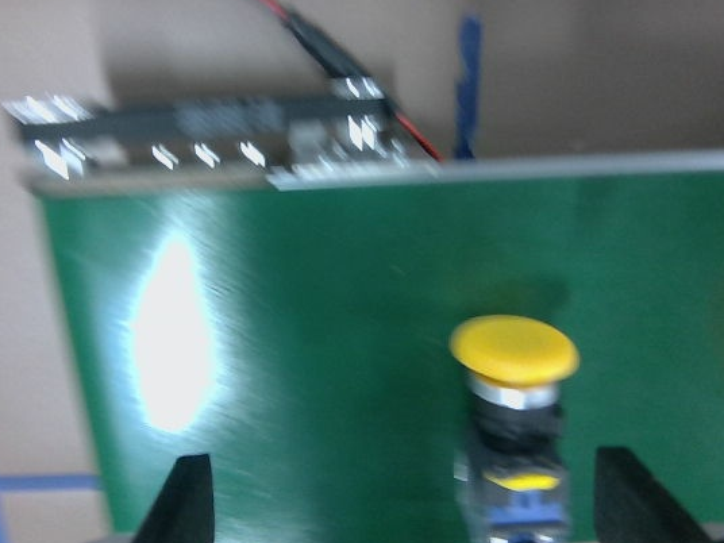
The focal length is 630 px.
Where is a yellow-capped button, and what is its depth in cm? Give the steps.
Pixel: (515, 351)
Edge pixels: (453, 351), (577, 351)
Size in pixels = 577 - 453 = 124 px
True size ≈ 4.1 cm
Depth = focal length * true size / size in pixels = 630 * 4.1 / 124 = 20.8 cm
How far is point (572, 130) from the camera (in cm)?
26.1
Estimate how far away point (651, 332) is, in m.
0.22
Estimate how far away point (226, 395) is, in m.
0.23
